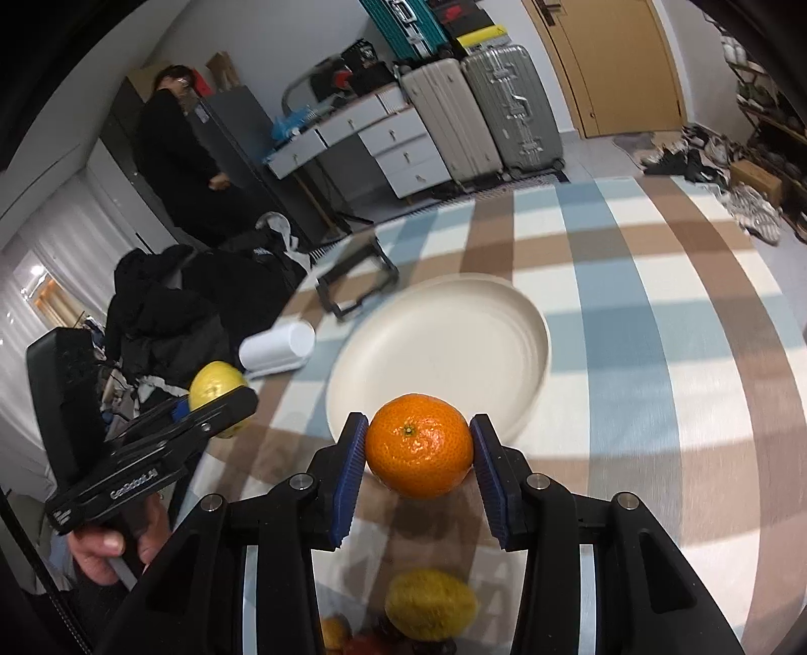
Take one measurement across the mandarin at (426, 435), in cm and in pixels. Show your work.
Actual span ≈ 4.2 cm
Edge pixels: (394, 491), (446, 402)
Apparent span = √((446 − 394)² + (491 − 402)²) = 103 px
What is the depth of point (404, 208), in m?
2.004
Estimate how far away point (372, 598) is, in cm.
17.7
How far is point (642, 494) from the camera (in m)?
0.147
